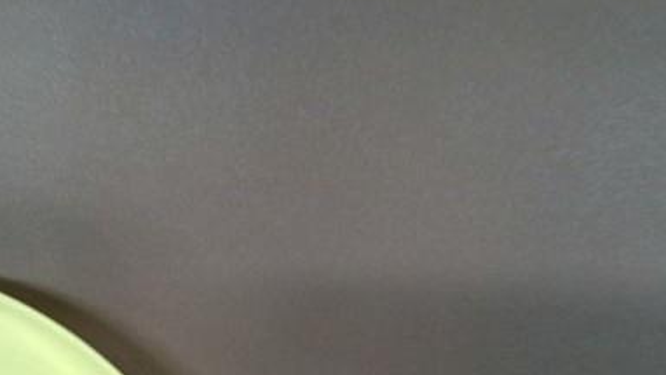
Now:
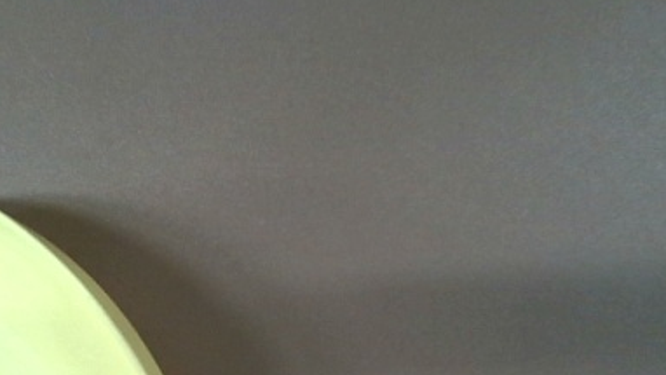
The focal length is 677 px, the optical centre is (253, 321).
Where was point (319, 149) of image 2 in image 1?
out of view
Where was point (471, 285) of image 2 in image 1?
[540, 172]
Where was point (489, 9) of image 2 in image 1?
out of view
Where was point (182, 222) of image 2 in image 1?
[203, 21]
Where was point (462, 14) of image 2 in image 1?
out of view
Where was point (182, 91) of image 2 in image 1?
out of view
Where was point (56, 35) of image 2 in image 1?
out of view
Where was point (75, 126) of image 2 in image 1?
out of view
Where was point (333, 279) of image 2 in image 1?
[375, 132]
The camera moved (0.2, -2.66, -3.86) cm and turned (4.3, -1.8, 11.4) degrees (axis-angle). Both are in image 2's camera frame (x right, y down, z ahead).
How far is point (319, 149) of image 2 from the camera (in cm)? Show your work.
In image 1: out of view, so can't triangulate
Depth by eye ~ 20.2 cm
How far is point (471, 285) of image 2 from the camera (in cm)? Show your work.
In image 1: (540, 172)
Lens distortion: small
Corrected for the turn = (540, 172) rotated by (-4.3, 1.8, -11.4) degrees = (530, 167)
Parallax in y = 167 - 285 = -118 px
Pixels from centre = 167 - 321 = -154 px
Depth = (focal length * move down - pixels from centre * move ahead) / parallax = (677 * (-2.66) - (-154) * (-3.86)) / (-118) = (-1800.82 - 594.44) / (-118) = -2395.26 / (-118) = 20.3 cm
